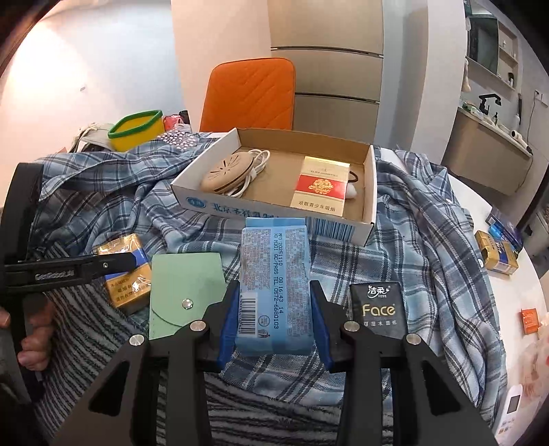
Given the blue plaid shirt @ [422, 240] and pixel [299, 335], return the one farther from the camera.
The blue plaid shirt @ [422, 240].
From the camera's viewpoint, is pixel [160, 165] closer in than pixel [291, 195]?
No.
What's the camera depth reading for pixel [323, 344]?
0.074 m.
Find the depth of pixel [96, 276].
0.131 m.
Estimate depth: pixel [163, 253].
0.203 m.
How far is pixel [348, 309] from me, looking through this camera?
0.166 m.
